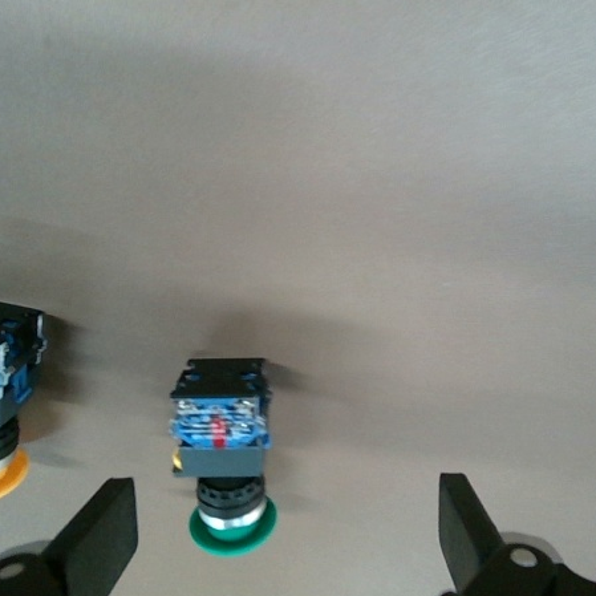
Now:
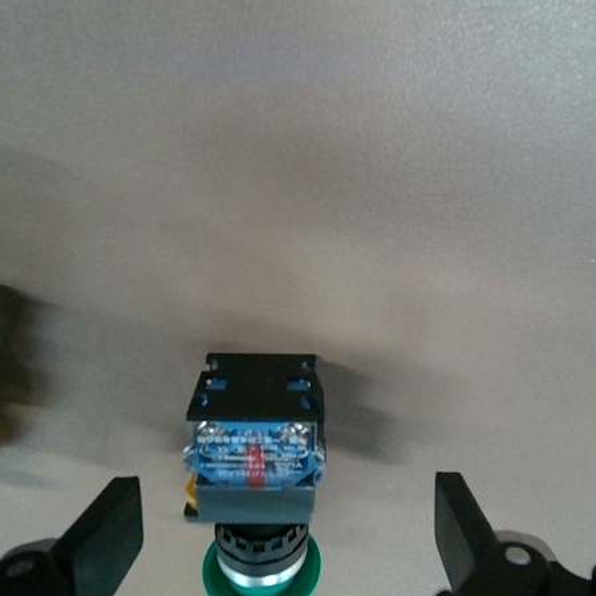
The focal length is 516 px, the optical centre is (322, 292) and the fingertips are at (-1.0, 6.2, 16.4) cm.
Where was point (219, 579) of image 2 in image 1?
[200, 527]
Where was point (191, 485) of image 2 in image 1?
[176, 448]
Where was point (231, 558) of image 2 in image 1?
[207, 506]
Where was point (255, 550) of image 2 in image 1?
[222, 497]
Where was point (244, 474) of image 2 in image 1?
[211, 437]
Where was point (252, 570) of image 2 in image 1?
[222, 514]
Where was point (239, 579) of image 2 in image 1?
[213, 522]
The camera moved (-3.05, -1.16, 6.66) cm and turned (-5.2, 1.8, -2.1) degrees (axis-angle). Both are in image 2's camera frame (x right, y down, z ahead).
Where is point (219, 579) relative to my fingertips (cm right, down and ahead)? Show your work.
Match in image 1: (200, 527)
Lens distortion: small
With the camera's turn undone = (200, 527) rotated by (5.2, -1.8, 2.1) degrees = (180, 469)
Parallax in y = 469 − 579 = -110 px
Pixels from centre = 469 − 292 = 177 px
Depth = (focal length × move down − pixels from centre × move ahead) ÷ parallax = (516 × (-1.16) − 177 × 6.66) ÷ (-110) = (-598.56 − 1178.82) ÷ (-110) = -1777.38 ÷ (-110) = 16.2 cm
Right of the camera = (x − centre x) × depth ÷ focal length = (219 − 322) × 16.2 ÷ 516 = -3.2 cm
Down from the camera = (y − centre y) × depth ÷ focal length = (579 − 292) × 16.2 ÷ 516 = 9.0 cm
From the fingertips = (right, down, depth) − fingertips = (-3.2, 9.0, 16.2) − (-1.0, 6.2, 16.4) = (-2.2, 2.8, -0.2) cm
Would closing now pinch that exact spot? no
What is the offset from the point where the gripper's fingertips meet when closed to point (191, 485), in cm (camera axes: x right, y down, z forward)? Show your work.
Match in image 1: (176, 448)
Lens distortion: small
With the camera's turn undone = (176, 448) rotated by (5.2, -1.8, 2.1) degrees = (157, 394)
Parallax in y = 394 − 485 = -91 px
Pixels from centre = 394 − 292 = 102 px
Depth = (focal length × move down − pixels from centre × move ahead) ÷ parallax = (516 × (-1.16) − 102 × 6.66) ÷ (-91) = (-598.56 − 679.32) ÷ (-91) = -1277.88 ÷ (-91) = 14.0 cm
Right of the camera = (x − centre x) × depth ÷ focal length = (191 − 322) × 14.0 ÷ 516 = -3.6 cm
Down from the camera = (y − centre y) × depth ÷ focal length = (485 − 292) × 14.0 ÷ 516 = 5.2 cm
From the fingertips = (right, down, depth) − fingertips = (-3.6, 5.2, 14.0) − (-1.0, 6.2, 16.4) = (-2.6, -1.0, -2.4) cm
Would closing now pinch that exact spot? maybe
